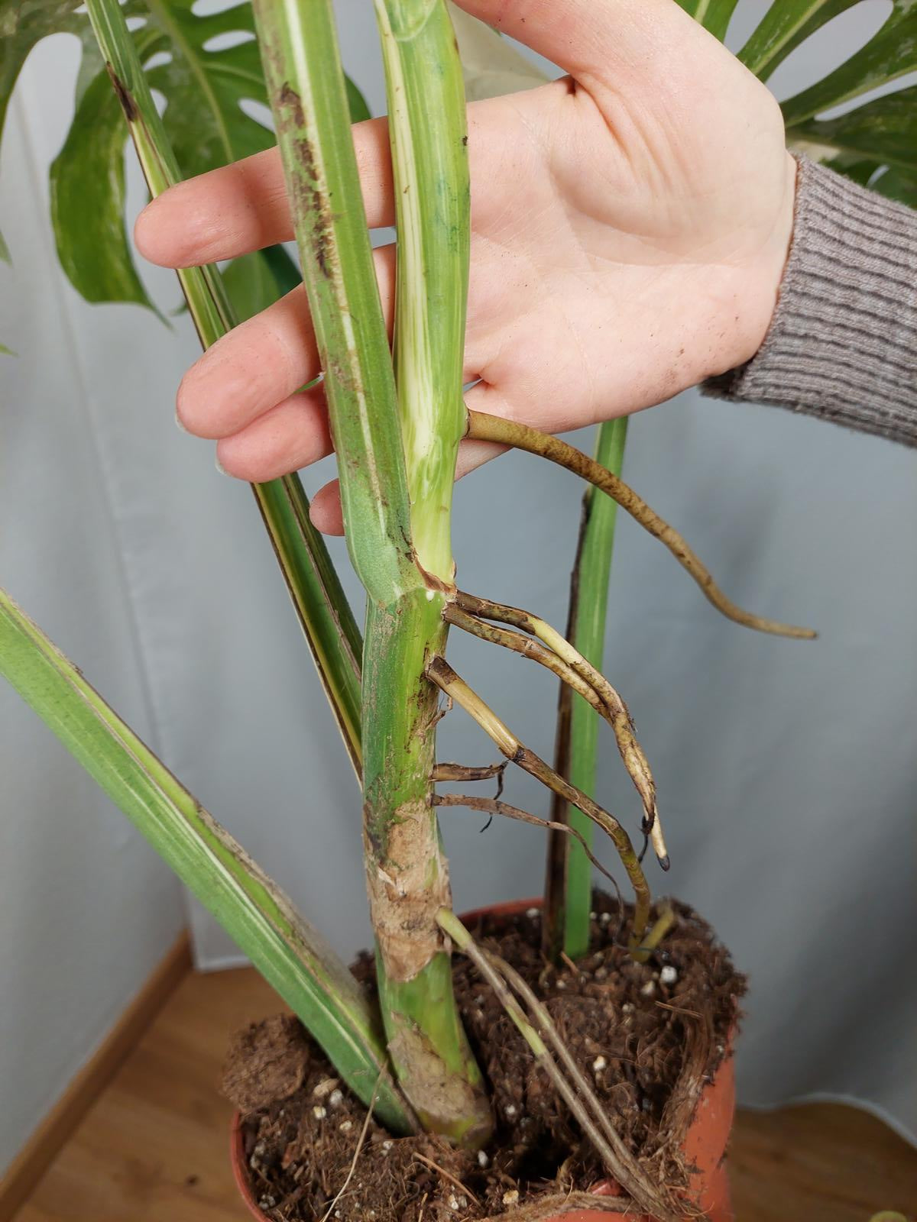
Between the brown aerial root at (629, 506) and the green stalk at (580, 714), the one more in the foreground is the brown aerial root.
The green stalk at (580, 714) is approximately 1.1 cm in width.
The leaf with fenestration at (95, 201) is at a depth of 45.4 cm.
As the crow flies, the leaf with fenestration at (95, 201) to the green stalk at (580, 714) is 24.1 cm.
